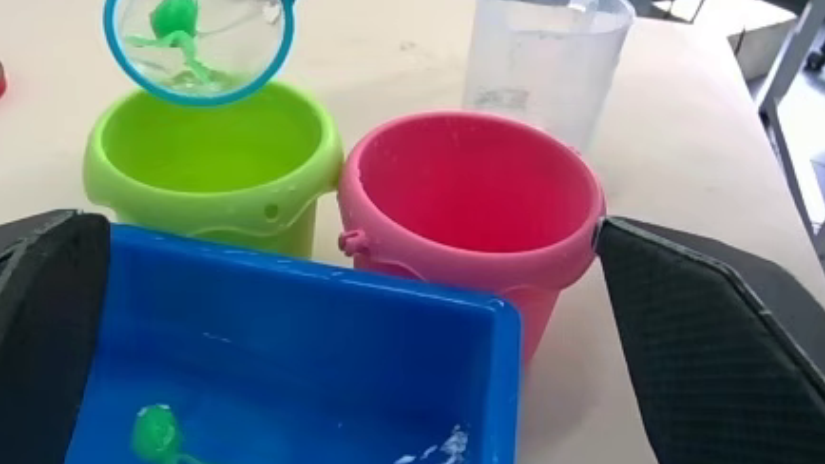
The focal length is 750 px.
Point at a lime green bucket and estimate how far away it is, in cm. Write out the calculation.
Pixel: (248, 193)
Endpoints: (91, 134), (336, 178)
Apparent span = √((336 − 91)² + (178 − 134)²) = 249 px
True span ≈ 10.1 cm
Distance = focal length × true span ÷ apparent span = 750 × 10.1 ÷ 249 = 30.4 cm
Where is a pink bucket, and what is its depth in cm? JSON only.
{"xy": [462, 200], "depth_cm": 33.9}
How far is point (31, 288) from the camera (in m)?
0.069
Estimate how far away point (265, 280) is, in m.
0.264
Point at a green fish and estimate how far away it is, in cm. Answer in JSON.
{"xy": [154, 434], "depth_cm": 26.3}
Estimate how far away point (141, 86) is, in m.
0.299
